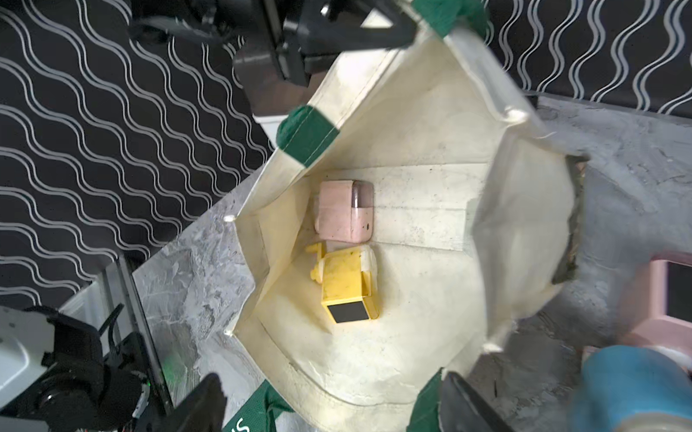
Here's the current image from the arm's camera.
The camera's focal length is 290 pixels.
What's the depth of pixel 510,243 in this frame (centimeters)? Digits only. 19.2
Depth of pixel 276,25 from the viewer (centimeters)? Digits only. 19.6
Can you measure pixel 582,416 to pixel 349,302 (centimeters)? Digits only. 20.6
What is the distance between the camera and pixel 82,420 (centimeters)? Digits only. 28.1
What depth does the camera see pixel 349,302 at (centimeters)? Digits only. 31.4
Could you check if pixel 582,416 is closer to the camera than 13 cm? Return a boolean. false
